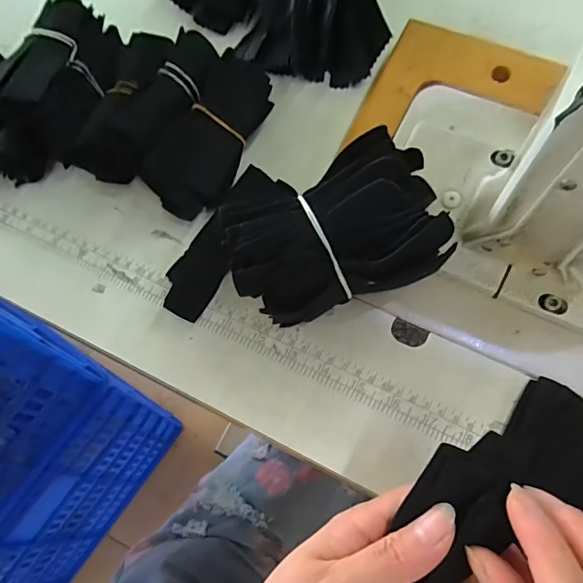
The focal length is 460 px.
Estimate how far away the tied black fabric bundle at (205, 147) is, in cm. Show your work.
Endpoints: (264, 70), (163, 207)
Physical span ≈ 13.0 cm
Apparent span = √((264 − 163)² + (207 − 70)²) = 170 px
Depth = focal length × physical span ÷ apparent span = 460 × 13.0 ÷ 170 = 35.2 cm
